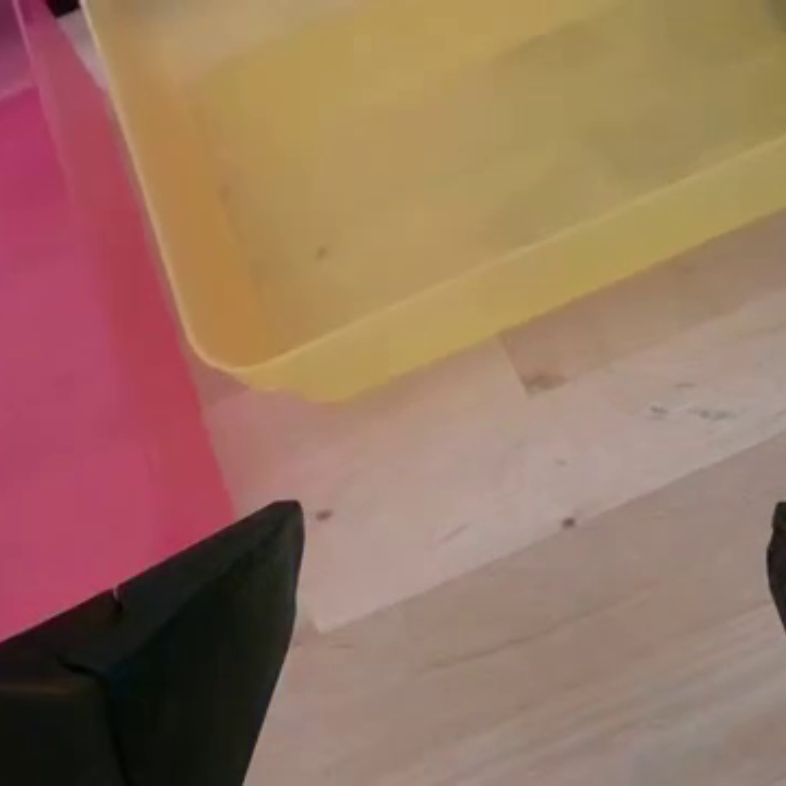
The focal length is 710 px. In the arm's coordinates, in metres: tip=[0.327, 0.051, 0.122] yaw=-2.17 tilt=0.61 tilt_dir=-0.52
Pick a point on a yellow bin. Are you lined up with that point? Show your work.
Yellow bin: pixel (422, 162)
Going straight down, the gripper lands at: (520, 558)
Error right in the image ~ -0.035 m
Error up in the image ~ 0.155 m
Image right, in the arm's axes = (cos(yaw), sin(yaw)) = (cos(-2.17), sin(-2.17)) = (-0.564, -0.826)
Image up, in the arm's axes = (-sin(yaw), cos(yaw)) = (0.826, -0.564)
Move = error right * image right + error up * image up = -0.035 * (-0.564, -0.826) + 0.155 * (0.826, -0.564) = (0.148, -0.059) m
Goal = tip + move = (0.327, 0.051) + (0.148, -0.059) = (0.475, -0.008) m
Length of the move = sqrt(0.148**2 + (-0.059)**2) = 0.159 m
Lined up (within 0.02 m)? 0.159 >= 0.02, so no
